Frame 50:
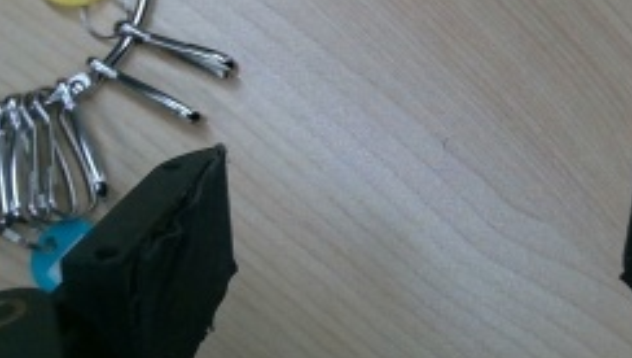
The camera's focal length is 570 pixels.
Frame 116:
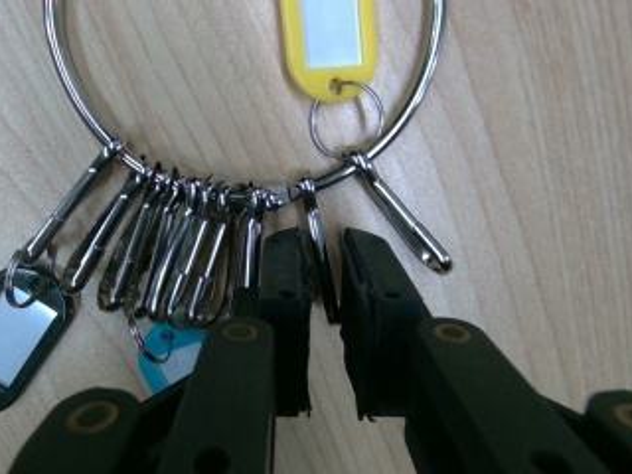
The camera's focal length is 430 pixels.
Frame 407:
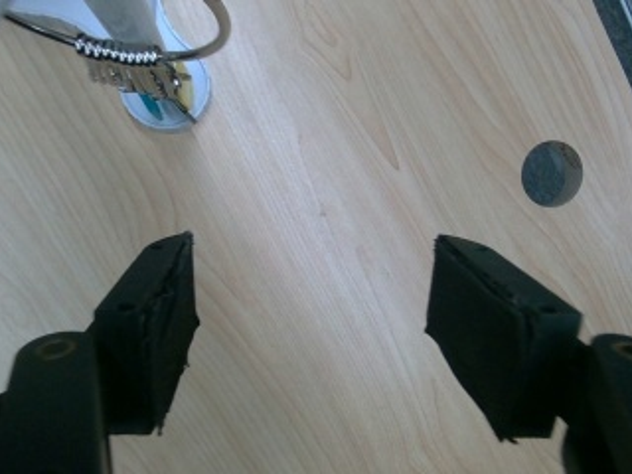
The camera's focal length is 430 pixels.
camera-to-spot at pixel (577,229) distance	35cm
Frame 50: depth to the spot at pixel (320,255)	18cm
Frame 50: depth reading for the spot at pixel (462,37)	19cm
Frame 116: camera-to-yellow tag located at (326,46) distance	10cm
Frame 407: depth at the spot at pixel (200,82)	28cm
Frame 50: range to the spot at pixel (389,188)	18cm
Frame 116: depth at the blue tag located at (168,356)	11cm
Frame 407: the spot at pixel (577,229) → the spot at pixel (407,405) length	19cm
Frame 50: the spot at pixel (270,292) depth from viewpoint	18cm
